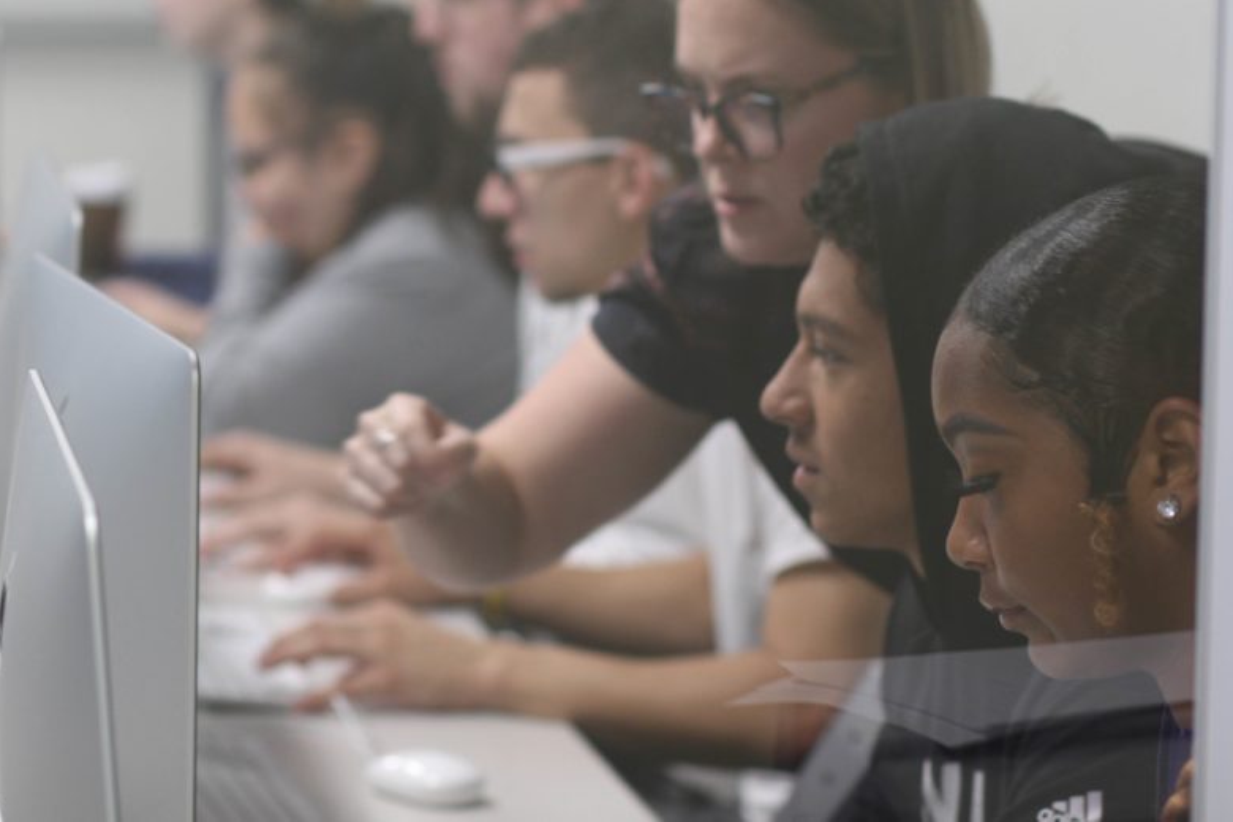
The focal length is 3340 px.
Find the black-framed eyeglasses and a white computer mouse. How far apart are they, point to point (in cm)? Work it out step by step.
Black-framed eyeglasses: at (748, 106), depth ≈ 236.4 cm
White computer mouse: at (427, 778), depth ≈ 247.7 cm
Gap across the image ≈ 54.2 cm
Depth gap = 247.7 − 236.4 = 11.3 cm
Straight-line distance = √(gap across the image² + depth gap²) = √(54.2² + 11.3²) = 55.4 cm
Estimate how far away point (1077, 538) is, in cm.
212.8
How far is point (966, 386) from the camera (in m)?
2.166
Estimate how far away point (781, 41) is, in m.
2.350
